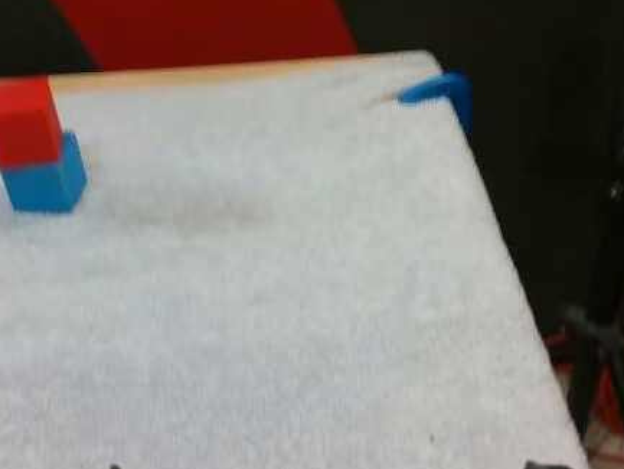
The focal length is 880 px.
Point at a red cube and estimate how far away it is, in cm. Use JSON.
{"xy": [20, 120], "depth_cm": 54.0}
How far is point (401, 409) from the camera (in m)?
0.446
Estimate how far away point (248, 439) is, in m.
0.436
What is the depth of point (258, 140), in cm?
64.8
